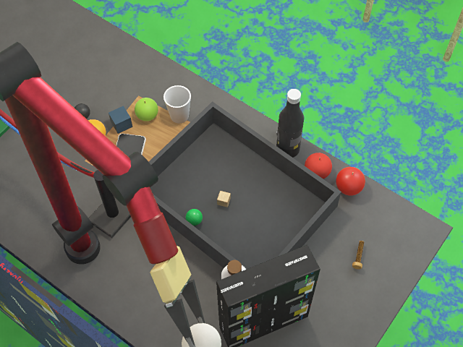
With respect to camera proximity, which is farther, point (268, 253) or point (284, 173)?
point (284, 173)

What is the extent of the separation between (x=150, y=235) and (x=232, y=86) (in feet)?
5.959

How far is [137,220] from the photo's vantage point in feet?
3.774

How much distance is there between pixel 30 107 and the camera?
106.1 cm

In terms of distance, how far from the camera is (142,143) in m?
1.817

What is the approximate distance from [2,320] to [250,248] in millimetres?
1152

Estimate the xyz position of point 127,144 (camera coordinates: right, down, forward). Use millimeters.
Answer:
(-264, -74, 1816)

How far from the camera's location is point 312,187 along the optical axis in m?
1.725

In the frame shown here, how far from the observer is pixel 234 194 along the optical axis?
174.7 centimetres

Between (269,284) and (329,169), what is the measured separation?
18.92 inches

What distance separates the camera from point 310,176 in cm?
169.1

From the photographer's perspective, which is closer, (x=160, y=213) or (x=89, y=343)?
(x=160, y=213)

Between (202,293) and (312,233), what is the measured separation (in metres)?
0.295

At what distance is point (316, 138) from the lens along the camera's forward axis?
2774mm

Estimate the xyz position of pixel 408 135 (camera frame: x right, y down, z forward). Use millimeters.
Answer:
(687, -148, 2777)

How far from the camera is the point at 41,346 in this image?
2.373m

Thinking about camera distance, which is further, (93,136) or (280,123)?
(280,123)
